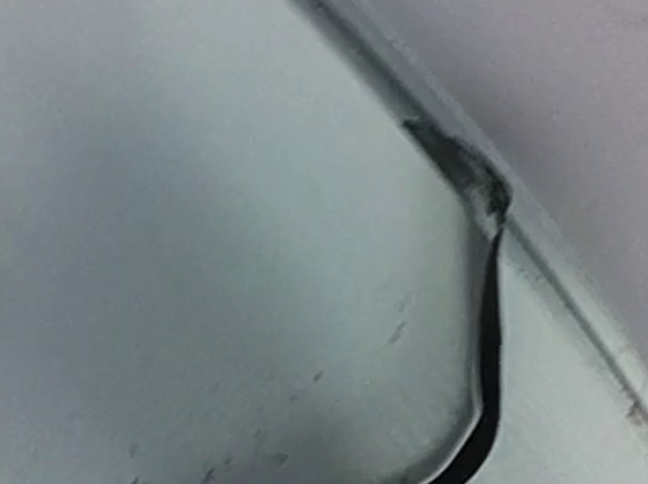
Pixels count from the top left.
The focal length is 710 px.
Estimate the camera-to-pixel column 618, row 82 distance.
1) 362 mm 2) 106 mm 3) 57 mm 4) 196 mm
4) 196 mm
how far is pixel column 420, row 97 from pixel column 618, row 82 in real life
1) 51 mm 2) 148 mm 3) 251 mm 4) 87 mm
4) 87 mm
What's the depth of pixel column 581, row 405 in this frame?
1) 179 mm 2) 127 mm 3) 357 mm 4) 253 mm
4) 253 mm
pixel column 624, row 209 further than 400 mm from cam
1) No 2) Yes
1) No
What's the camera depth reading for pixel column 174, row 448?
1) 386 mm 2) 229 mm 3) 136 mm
2) 229 mm
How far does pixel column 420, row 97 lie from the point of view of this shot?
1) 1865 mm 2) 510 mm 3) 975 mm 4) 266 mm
4) 266 mm
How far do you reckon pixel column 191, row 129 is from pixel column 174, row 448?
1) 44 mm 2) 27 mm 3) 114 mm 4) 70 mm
3) 114 mm
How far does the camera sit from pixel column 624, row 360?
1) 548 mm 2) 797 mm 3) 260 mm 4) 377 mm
3) 260 mm
